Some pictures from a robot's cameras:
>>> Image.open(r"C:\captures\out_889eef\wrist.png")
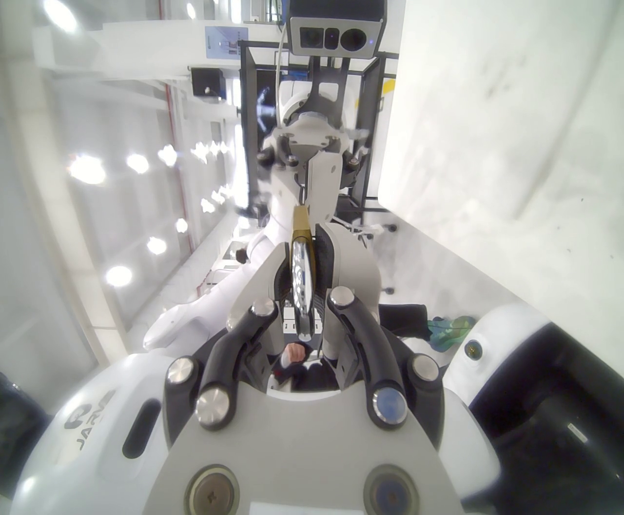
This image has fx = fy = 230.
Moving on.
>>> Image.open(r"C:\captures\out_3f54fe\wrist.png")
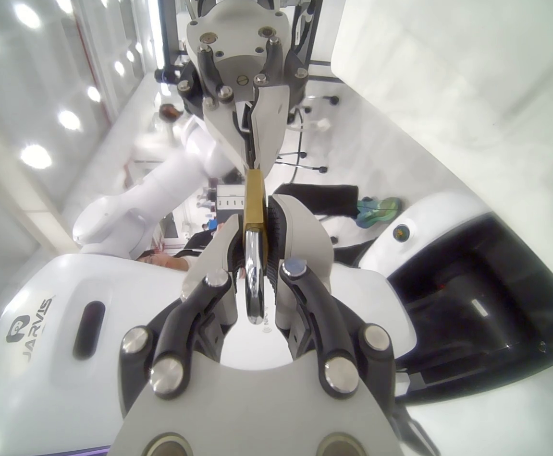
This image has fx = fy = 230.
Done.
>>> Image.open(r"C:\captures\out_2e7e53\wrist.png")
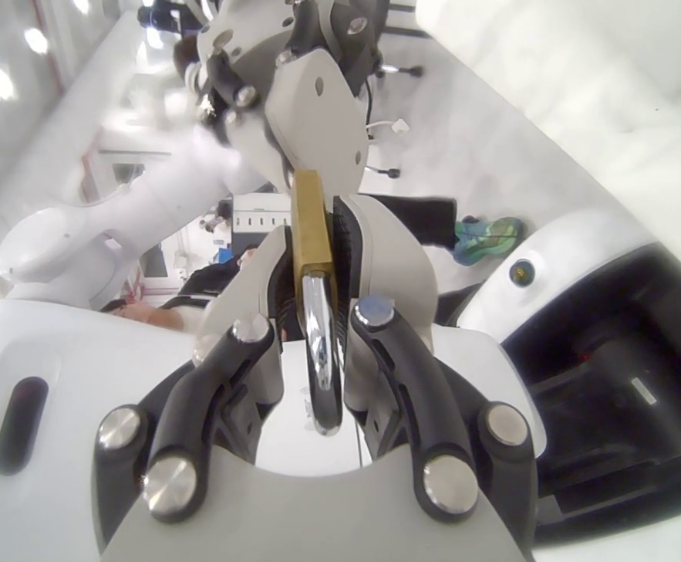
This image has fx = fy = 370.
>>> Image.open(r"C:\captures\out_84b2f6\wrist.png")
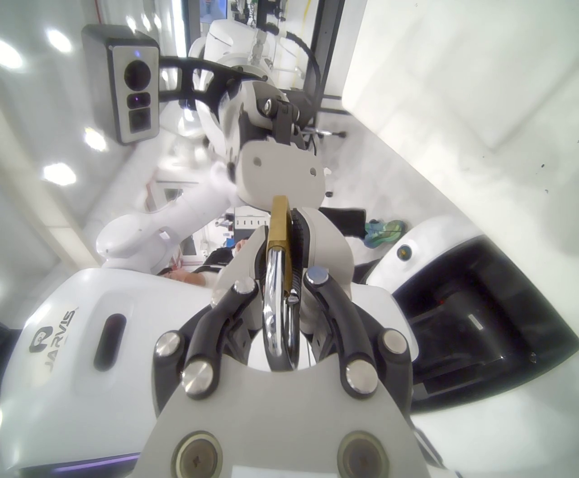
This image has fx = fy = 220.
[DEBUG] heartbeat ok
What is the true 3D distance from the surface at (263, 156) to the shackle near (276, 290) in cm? 8.7 cm
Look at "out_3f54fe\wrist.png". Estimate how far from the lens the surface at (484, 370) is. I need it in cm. 51.6 cm
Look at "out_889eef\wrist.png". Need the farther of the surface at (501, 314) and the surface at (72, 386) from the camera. the surface at (72, 386)
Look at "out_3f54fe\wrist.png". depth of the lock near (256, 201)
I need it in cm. 10.5 cm
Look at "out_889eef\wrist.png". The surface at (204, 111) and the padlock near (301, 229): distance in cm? 541.7 cm
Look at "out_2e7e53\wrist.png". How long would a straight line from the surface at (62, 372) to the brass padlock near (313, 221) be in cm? 29.9 cm
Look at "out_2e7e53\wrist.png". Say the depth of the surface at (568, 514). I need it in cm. 64.7 cm
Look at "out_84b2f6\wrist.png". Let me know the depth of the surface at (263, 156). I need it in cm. 13.7 cm
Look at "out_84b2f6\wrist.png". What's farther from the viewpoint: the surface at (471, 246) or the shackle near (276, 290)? the surface at (471, 246)
